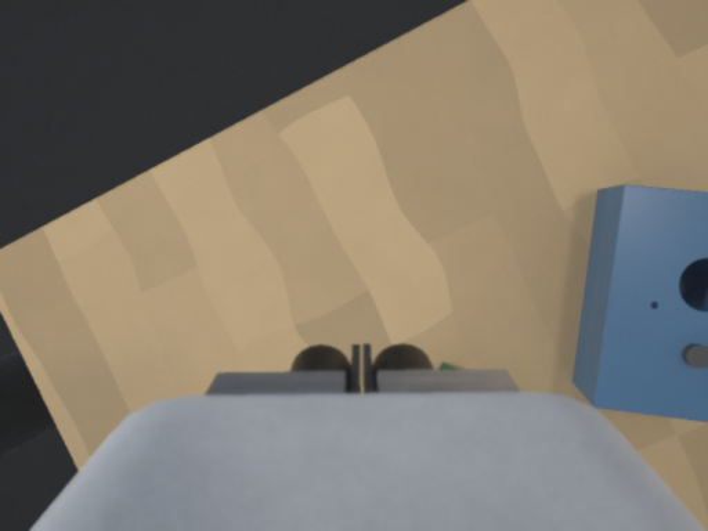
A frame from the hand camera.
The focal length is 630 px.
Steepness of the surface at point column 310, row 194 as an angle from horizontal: 0°
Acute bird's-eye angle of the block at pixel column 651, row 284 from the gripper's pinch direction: 83°
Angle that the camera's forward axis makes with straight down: 8°
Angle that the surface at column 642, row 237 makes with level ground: 0°
